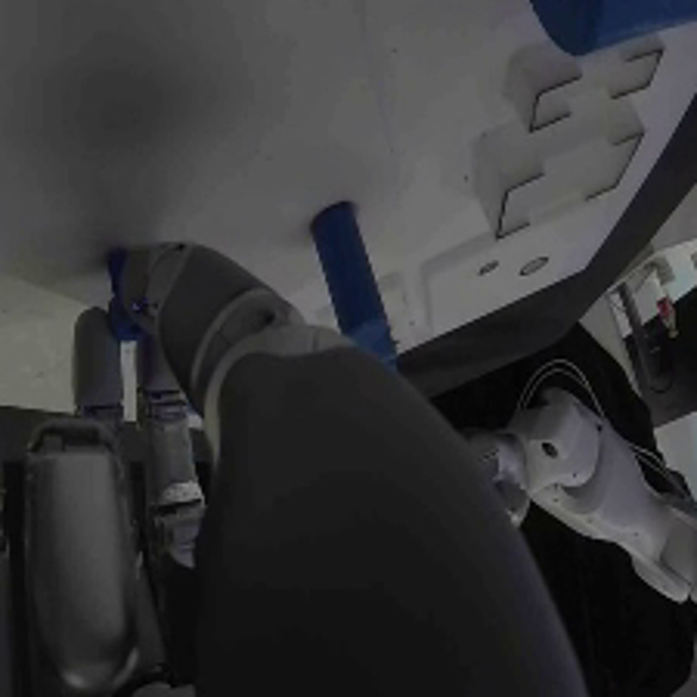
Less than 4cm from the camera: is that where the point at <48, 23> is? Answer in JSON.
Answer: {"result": false}
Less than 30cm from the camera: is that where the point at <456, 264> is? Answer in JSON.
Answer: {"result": true}
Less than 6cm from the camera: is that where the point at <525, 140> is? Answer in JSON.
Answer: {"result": false}
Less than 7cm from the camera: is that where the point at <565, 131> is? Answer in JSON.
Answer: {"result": false}
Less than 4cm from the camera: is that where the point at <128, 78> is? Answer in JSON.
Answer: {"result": false}
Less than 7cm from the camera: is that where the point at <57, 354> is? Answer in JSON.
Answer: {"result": false}
